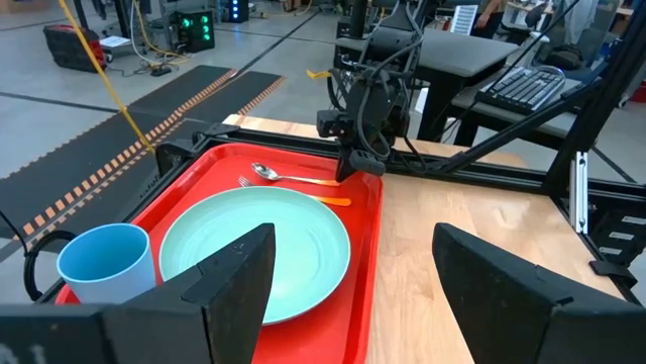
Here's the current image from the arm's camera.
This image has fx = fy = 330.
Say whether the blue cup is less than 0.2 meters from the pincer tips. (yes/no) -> no
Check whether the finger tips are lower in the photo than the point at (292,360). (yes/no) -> No.
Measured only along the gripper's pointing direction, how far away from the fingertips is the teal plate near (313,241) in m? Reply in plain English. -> In the gripper's forward direction, the gap from the tips to the teal plate measures 0.334 meters.
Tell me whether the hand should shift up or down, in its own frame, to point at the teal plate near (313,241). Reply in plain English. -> To aim directly at the teal plate near (313,241), the end effector must shift, in its own frame, down.
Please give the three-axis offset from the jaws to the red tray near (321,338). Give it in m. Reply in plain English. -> The TCP reaches the red tray after a tool-frame translation of 0.016 meters left, 0.235 meters down and 0.193 meters forward.
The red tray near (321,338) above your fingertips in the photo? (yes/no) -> No.
